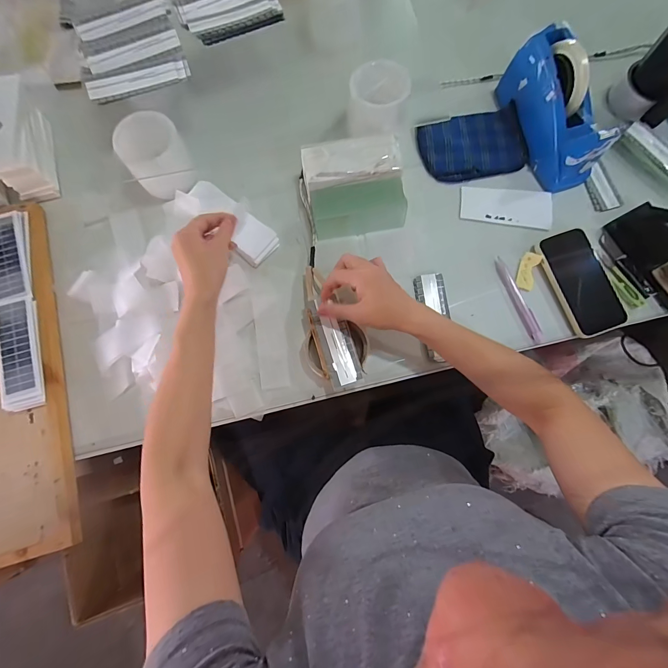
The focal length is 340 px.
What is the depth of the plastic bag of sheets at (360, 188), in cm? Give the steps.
Edge pixels: (302, 183), (402, 168)
Physical size ≈ 15.7 cm
Apparent size = √((402 - 302)² + (183 - 168)²) = 101 px
Depth = focal length × physical size / apparent size = 340 × 15.7 / 101 = 52.9 cm
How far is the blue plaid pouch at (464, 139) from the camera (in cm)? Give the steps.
Edge pixels: (420, 158), (523, 136)
Physical size ≈ 17.0 cm
Apparent size = √((523 - 420)² + (158 - 136)²) = 105 px
Depth = focal length × physical size / apparent size = 340 × 17.0 / 105 = 55.0 cm
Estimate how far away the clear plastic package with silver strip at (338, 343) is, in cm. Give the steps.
Edge pixels: (316, 300), (341, 387)
Physical size ≈ 12.5 cm
Apparent size = √((341 - 316)² + (387 - 300)²) = 91 px
Depth = focal length × physical size / apparent size = 340 × 12.5 / 91 = 46.7 cm
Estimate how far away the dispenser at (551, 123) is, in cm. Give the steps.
Edge pixels: (521, 47), (588, 176)
Physical size ≈ 22.4 cm
Apparent size = √((588 - 521)² + (176 - 47)²) = 145 px
Depth = focal length × physical size / apparent size = 340 × 22.4 / 145 = 52.5 cm
